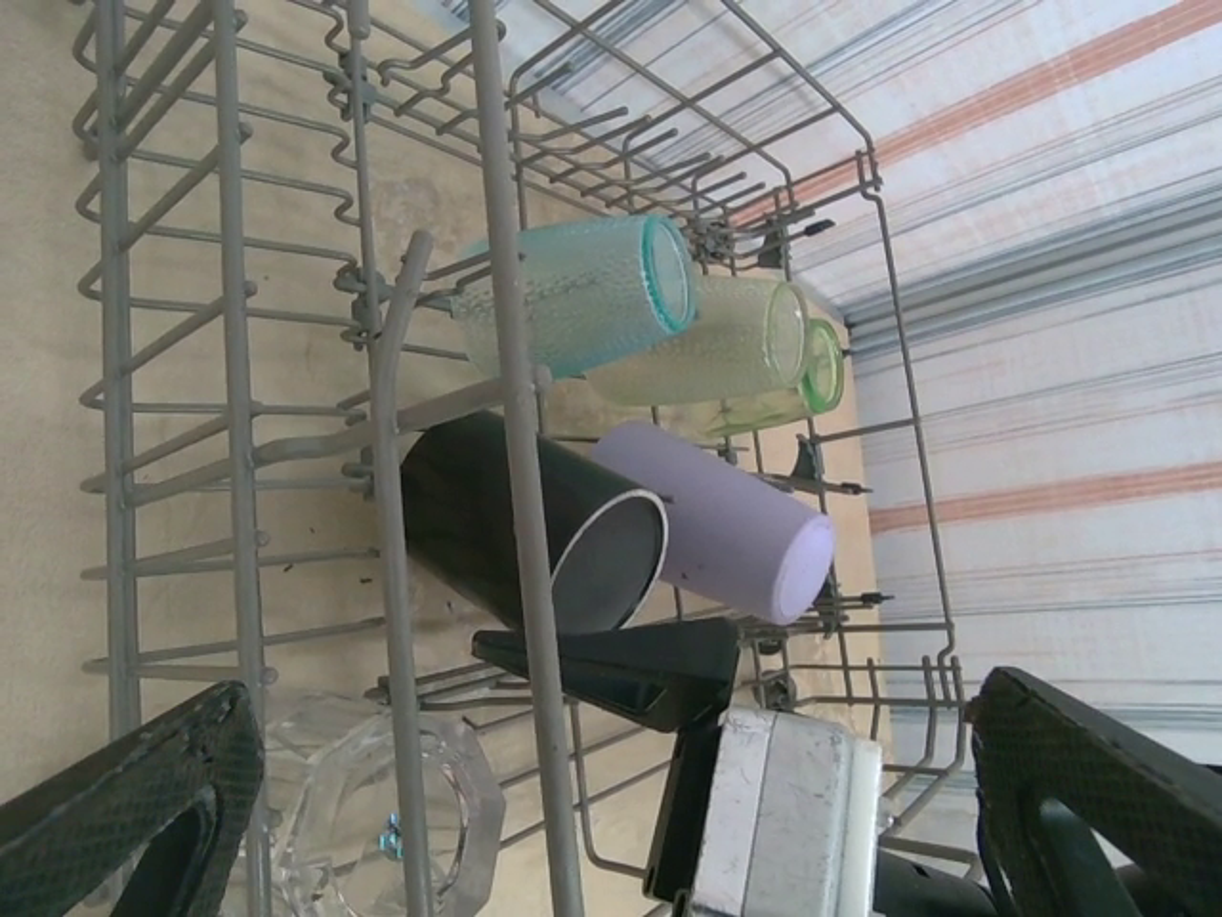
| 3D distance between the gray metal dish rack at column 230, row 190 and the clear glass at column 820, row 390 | 39.0 cm |
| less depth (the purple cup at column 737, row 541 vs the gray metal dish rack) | the gray metal dish rack |
